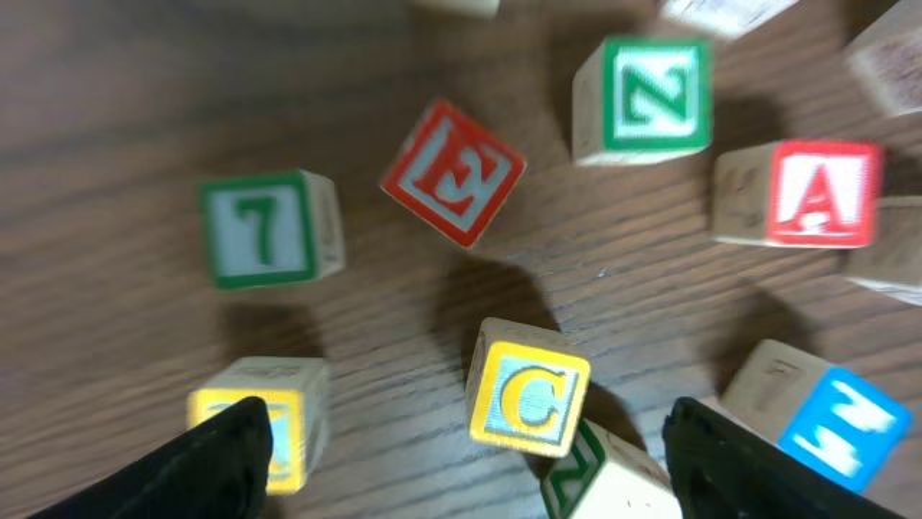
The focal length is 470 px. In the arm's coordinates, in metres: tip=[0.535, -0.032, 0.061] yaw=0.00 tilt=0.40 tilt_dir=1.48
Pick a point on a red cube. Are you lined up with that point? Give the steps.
Red cube: pixel (455, 170)
Going straight down, the gripper lands at: (453, 348)
Offset right in the picture ≈ 0.000 m
Offset up in the picture ≈ 0.056 m
Picture right, in the arm's axes = (cos(yaw), sin(yaw)) = (cos(0.00), sin(0.00)) = (1.000, 0.000)
Picture up, in the arm's axes = (-sin(yaw), cos(yaw)) = (0.000, 1.000)
Move = offset right · picture right + offset up · picture up = 0.000 · (1.000, 0.000) + 0.056 · (0.000, 1.000) = (0.000, 0.056) m
New position = tip + move = (0.535, -0.032) + (0.000, 0.056) = (0.535, 0.024) m
Length of the move = √(0.000² + 0.056²) = 0.056 m
Lined up (within 0.02 m)? 0.056 ≥ 0.02, so no
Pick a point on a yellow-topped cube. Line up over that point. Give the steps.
Yellow-topped cube: pixel (290, 381)
Going straight down, the gripper lands at: (453, 348)
Offset right in the picture ≈ -0.048 m
Offset up in the picture ≈ -0.004 m
Picture right, in the arm's axes = (cos(yaw), sin(yaw)) = (cos(0.00), sin(0.00)) = (1.000, 0.000)
Picture up, in the arm's axes = (-sin(yaw), cos(yaw)) = (0.000, 1.000)
Move = offset right · picture right + offset up · picture up = -0.048 · (1.000, 0.000) + (-0.004) · (0.000, 1.000) = (-0.048, -0.004) m
New position = tip + move = (0.535, -0.032) + (-0.048, -0.004) = (0.487, -0.036) m
Length of the move = √((-0.048)² + (-0.004)²) = 0.048 m
Lined up to begin with (within 0.02 m)? 0.048 ≥ 0.02, so no
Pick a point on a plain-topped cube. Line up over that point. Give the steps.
Plain-topped cube: pixel (804, 402)
Going straight down, the gripper lands at: (453, 348)
Offset right in the picture ≈ 0.102 m
Offset up in the picture ≈ -0.009 m
Picture right, in the arm's axes = (cos(yaw), sin(yaw)) = (cos(0.00), sin(0.00)) = (1.000, 0.000)
Picture up, in the arm's axes = (-sin(yaw), cos(yaw)) = (0.000, 1.000)
Move = offset right · picture right + offset up · picture up = 0.102 · (1.000, 0.000) + (-0.009) · (0.000, 1.000) = (0.102, -0.009) m
New position = tip + move = (0.535, -0.032) + (0.102, -0.009) = (0.637, -0.041) m
Length of the move = √(0.102² + (-0.009)²) = 0.102 m
Lined up to begin with (within 0.02 m)? 0.102 ≥ 0.02, so no
